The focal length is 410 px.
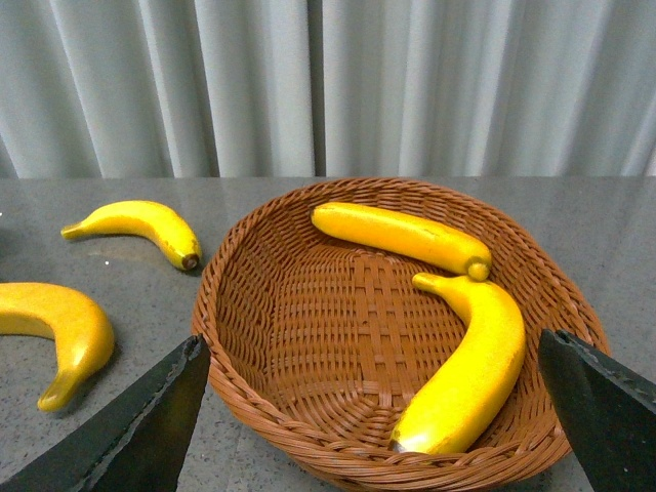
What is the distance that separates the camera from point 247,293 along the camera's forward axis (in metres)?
0.32

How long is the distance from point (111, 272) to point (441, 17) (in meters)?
0.53

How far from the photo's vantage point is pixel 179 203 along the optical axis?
1.879 feet

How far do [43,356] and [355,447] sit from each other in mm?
272

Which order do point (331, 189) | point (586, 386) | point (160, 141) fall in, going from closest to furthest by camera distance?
point (586, 386) → point (331, 189) → point (160, 141)

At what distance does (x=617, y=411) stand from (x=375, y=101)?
605 mm

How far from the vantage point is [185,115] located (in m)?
0.62

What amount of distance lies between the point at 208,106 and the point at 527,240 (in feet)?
1.64

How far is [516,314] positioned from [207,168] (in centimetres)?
54.5

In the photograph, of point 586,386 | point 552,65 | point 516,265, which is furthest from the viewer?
point 552,65

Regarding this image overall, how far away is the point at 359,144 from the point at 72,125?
1.520 feet

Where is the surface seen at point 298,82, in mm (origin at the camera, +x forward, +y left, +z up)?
(585, 43, 242)

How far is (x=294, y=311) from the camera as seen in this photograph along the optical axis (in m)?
0.34

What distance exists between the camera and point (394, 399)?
0.26 meters

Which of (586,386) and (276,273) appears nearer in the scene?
(586,386)

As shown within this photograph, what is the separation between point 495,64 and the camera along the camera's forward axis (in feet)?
1.89

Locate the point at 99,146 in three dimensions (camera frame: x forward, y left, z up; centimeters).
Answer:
(63.6, 35.9, 16.5)

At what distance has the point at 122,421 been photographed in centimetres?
7.0

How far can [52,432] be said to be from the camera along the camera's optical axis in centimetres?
25.7

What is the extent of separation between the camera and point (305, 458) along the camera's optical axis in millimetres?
172

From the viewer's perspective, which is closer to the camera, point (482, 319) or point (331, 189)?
point (482, 319)

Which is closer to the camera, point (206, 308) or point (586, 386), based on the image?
point (586, 386)

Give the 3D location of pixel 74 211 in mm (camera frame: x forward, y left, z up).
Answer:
(550, 346, 53)
